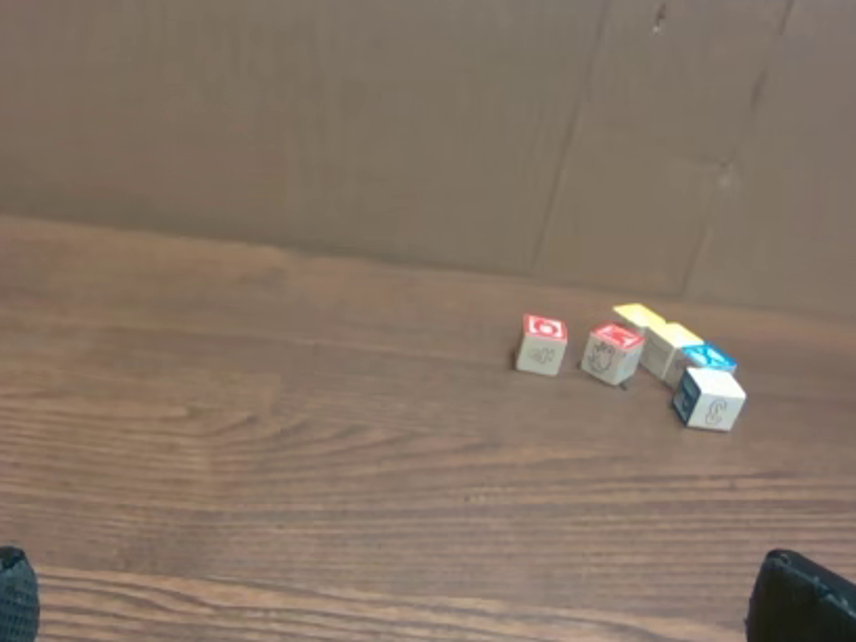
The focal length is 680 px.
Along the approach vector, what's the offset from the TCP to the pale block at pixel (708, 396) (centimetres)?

30.7

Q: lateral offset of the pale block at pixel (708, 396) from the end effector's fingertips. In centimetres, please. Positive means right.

+20.9

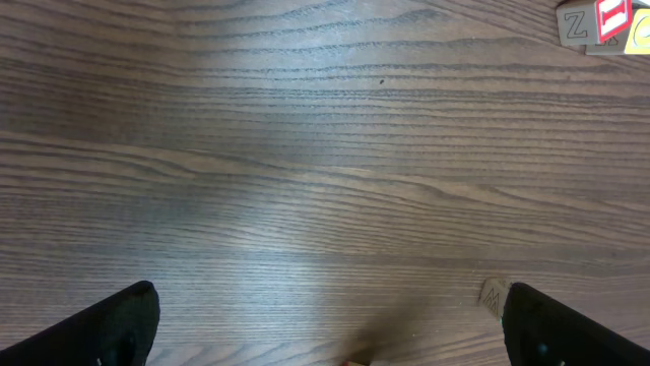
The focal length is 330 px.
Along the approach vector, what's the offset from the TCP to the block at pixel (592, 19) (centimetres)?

18.5

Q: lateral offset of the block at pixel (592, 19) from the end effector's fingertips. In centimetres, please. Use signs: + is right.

+18.7

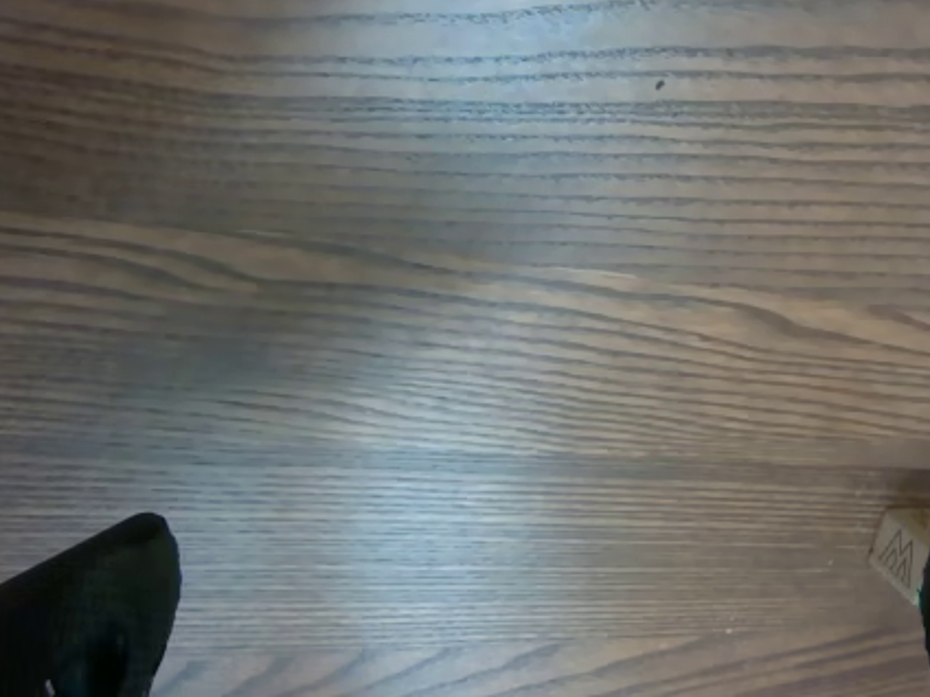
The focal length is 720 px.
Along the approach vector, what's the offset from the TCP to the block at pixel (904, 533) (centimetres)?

17.0

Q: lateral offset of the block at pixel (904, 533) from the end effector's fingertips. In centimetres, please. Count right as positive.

+16.4

